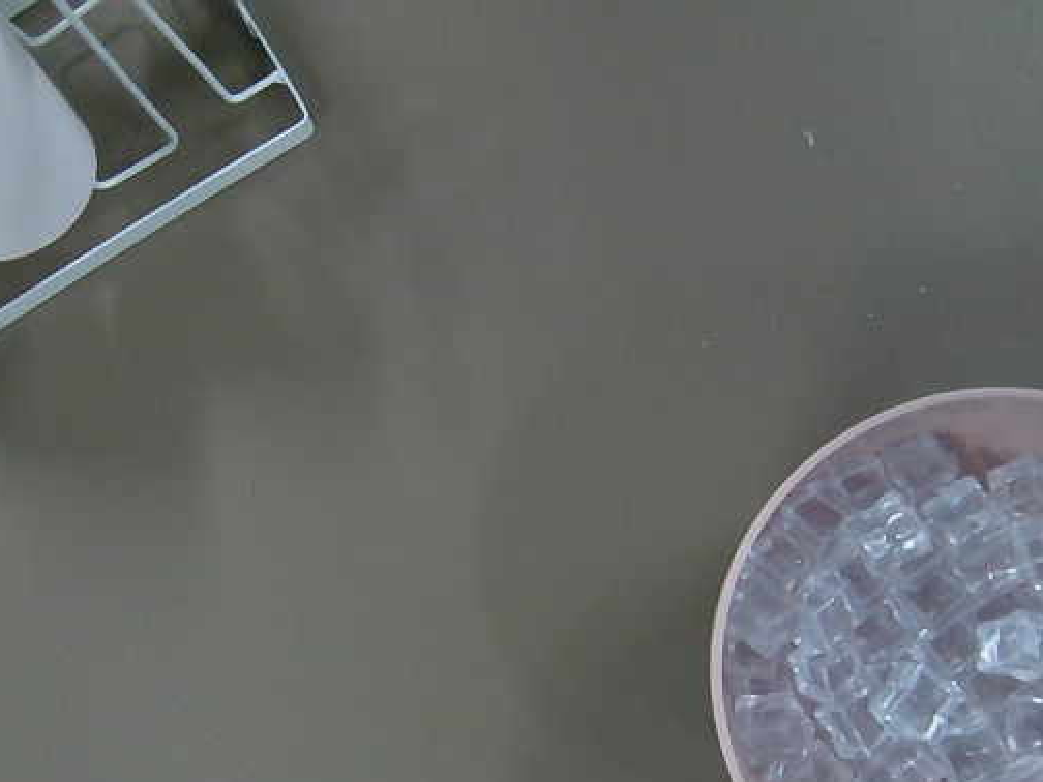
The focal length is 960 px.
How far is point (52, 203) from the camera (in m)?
0.35
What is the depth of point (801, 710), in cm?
37.0
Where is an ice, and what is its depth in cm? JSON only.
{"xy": [1021, 646], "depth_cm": 35.9}
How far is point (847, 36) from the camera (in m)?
0.43
